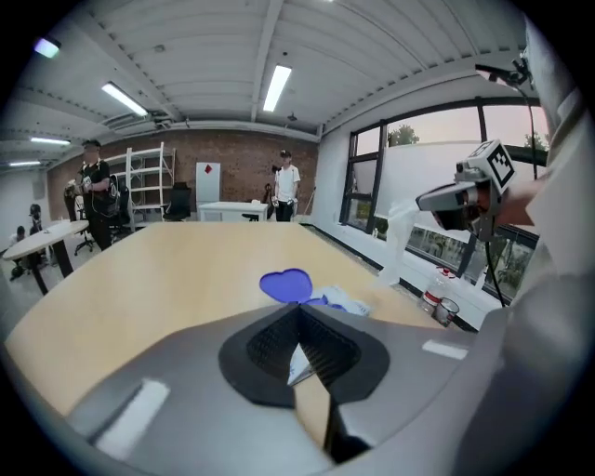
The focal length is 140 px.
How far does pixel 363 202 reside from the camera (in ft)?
9.473

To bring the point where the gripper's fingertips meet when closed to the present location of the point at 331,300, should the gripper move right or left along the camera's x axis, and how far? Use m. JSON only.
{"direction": "right", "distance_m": 0.057}

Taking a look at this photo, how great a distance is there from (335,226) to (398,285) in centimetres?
189.6

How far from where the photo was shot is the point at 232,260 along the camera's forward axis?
43.3 centimetres

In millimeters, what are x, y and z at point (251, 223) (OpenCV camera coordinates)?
(-299, -76, 897)

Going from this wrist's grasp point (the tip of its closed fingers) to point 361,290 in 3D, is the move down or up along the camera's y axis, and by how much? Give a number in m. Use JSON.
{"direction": "down", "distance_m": 0.094}

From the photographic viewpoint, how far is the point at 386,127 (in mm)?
1978

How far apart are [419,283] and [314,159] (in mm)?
3940

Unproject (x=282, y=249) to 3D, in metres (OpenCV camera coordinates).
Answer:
(-0.059, 0.059, 0.558)

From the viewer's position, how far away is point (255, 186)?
3.614 metres

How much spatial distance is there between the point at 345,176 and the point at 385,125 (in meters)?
1.425

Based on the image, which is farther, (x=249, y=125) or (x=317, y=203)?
(x=317, y=203)

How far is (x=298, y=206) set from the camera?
419.8cm

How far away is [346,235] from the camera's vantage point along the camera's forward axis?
2.852 metres

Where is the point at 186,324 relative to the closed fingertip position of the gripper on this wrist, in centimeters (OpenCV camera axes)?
(-20.9, 11.1, 7.9)

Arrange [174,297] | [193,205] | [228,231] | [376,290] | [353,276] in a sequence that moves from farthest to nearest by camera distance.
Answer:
[193,205] → [228,231] → [353,276] → [376,290] → [174,297]

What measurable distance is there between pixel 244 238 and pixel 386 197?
2.536m

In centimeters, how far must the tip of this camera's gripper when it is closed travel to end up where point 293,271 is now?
18.4

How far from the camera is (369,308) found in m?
0.251

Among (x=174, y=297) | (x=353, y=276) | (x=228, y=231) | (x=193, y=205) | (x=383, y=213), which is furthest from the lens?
(x=193, y=205)

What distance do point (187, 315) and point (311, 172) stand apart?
4346mm

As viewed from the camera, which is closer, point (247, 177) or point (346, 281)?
point (346, 281)

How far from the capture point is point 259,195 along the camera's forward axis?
3734 millimetres

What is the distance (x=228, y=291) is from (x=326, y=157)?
396.5 centimetres

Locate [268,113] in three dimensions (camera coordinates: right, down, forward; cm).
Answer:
(-70.1, -297.4, 276.1)

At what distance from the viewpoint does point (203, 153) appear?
9.474 feet

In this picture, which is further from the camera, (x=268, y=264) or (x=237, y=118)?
(x=237, y=118)
